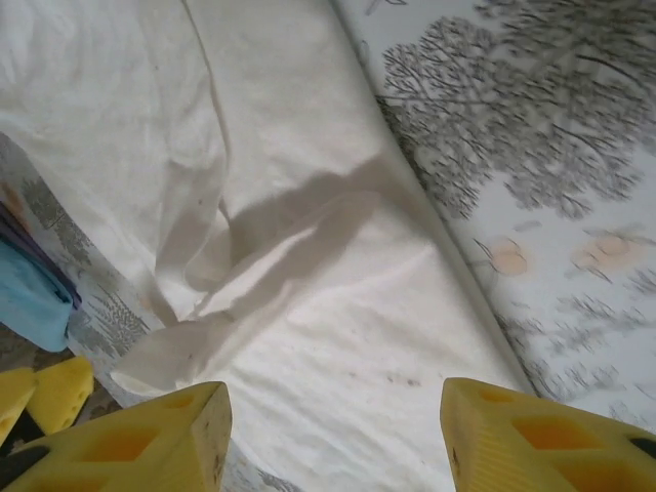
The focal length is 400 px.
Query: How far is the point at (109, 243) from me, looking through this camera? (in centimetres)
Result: 31.0 centimetres or so.
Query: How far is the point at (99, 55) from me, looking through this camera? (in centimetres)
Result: 19.5 centimetres or so.
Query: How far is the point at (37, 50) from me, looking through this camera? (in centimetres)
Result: 22.2 centimetres or so.
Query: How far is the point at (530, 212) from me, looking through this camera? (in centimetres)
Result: 12.2 centimetres or so.
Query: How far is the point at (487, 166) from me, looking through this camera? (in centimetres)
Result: 12.2 centimetres or so.
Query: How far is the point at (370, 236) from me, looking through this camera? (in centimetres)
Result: 14.0 centimetres or so.
